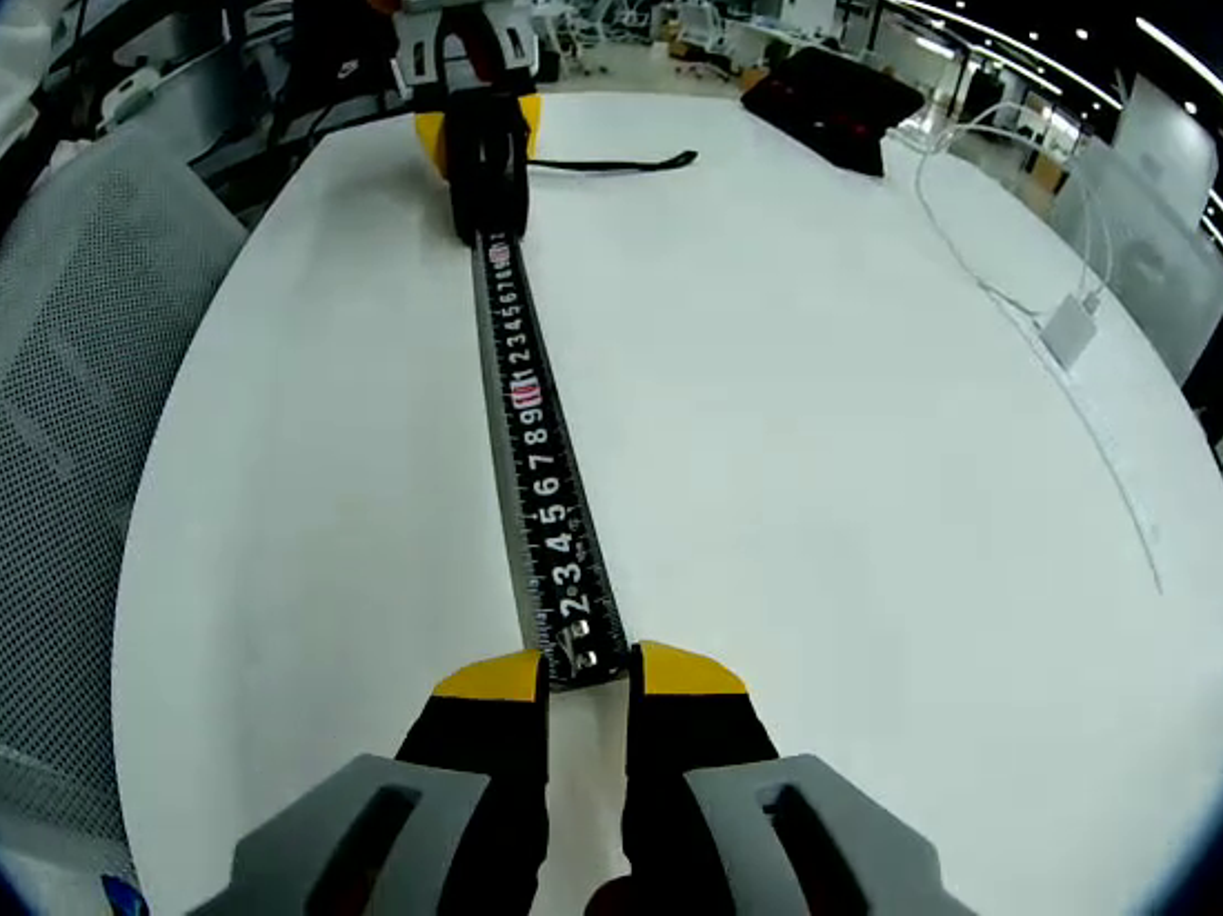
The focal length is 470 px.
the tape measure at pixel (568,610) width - 2.7 cm
